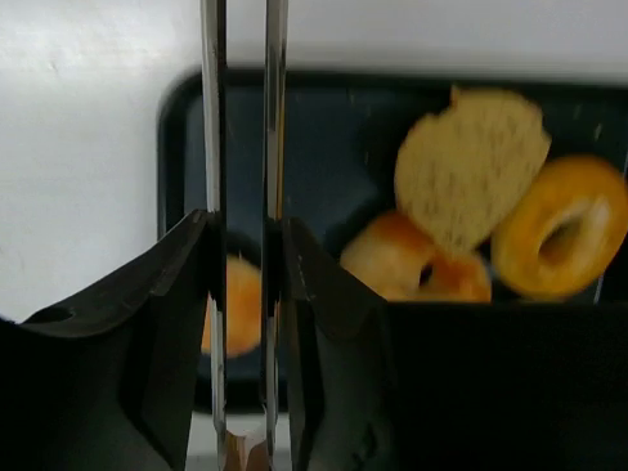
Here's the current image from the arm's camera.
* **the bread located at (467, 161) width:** 105 mm
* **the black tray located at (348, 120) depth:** 328 mm
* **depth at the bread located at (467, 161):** 309 mm
